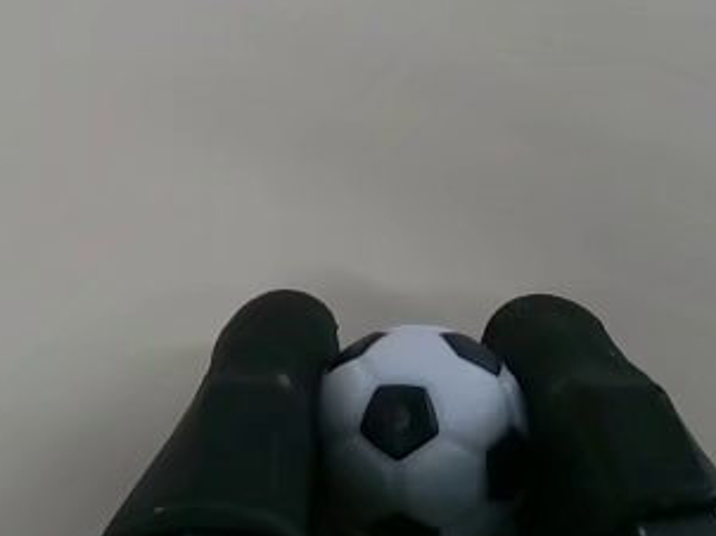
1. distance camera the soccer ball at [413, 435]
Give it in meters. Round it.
About 0.08m.
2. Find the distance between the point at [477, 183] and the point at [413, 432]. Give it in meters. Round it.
My estimate is 0.06m.
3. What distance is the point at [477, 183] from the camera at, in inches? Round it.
It's roughly 5in from the lens.
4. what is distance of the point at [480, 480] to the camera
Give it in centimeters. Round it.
Depth: 8cm.
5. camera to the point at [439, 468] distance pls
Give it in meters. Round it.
About 0.08m.
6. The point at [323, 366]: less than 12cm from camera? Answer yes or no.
Yes.
